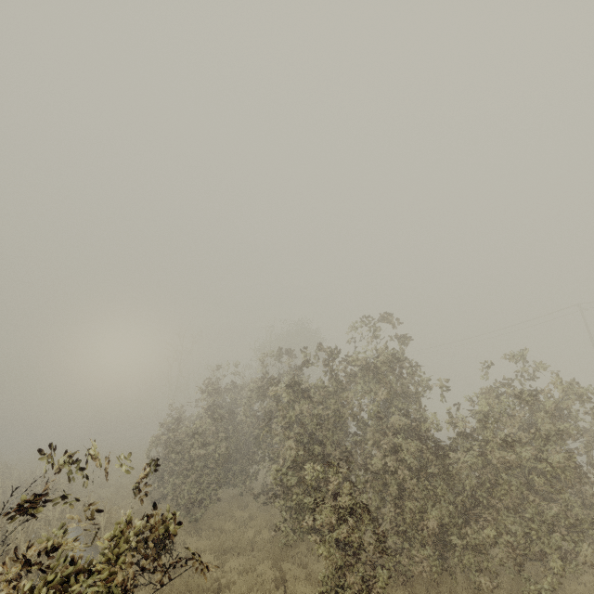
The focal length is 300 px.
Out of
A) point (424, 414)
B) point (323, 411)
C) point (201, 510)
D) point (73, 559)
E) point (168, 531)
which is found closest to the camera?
point (73, 559)

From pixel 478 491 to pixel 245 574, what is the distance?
21.7ft

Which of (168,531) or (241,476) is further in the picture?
(241,476)

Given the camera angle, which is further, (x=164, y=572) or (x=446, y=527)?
(x=446, y=527)

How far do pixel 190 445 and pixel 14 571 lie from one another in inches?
483

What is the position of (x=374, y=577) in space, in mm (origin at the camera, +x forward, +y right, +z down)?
(6180, 1613, 5842)

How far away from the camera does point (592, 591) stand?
22.1 ft

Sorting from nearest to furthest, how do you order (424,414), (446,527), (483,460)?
(446,527)
(483,460)
(424,414)

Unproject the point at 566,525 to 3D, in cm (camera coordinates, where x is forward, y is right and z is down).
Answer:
(672, 610, 518)

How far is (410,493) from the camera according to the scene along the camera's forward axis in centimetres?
809

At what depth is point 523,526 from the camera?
7.24 m

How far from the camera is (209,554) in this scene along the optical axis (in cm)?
917

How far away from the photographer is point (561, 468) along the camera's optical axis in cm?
696

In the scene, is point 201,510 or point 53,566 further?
point 201,510

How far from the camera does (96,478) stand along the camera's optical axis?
70.5 feet

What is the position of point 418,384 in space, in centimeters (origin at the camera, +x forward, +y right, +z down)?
(1077, 439, 318)

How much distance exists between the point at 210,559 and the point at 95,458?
8.72 m

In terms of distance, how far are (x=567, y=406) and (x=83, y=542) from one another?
1809 centimetres

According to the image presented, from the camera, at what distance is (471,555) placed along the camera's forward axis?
707 cm

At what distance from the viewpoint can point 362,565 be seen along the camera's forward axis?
6180 mm

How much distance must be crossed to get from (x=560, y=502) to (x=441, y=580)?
12.3 feet

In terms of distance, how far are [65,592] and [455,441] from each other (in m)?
9.56
